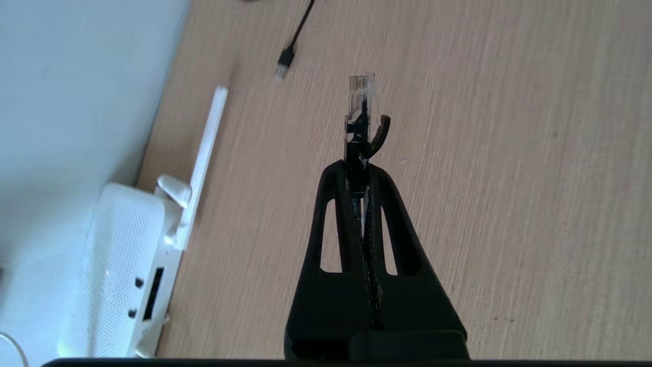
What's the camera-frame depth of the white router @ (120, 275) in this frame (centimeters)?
37.1 cm
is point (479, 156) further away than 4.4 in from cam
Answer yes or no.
yes
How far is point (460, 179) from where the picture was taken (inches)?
9.8 in
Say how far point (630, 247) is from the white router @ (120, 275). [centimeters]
45.4 cm
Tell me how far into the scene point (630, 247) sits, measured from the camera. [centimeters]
19.7 cm
